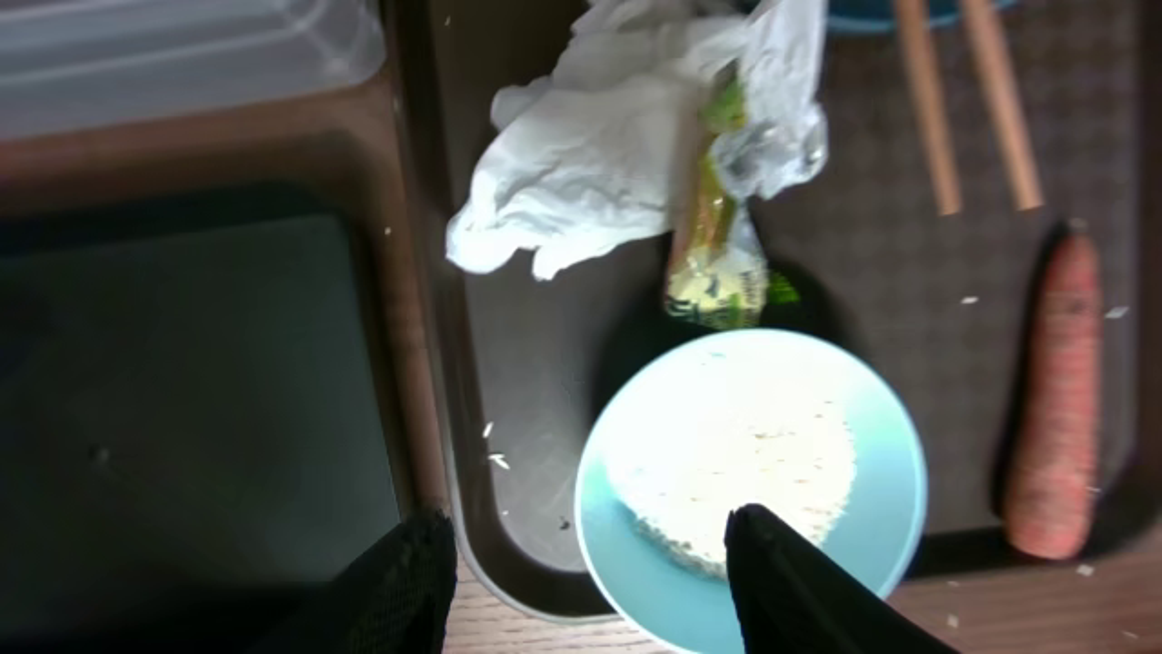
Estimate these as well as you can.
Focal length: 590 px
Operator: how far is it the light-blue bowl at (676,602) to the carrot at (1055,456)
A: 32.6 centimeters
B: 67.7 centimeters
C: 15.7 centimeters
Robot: C
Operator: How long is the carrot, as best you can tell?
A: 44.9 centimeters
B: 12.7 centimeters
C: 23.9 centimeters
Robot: B
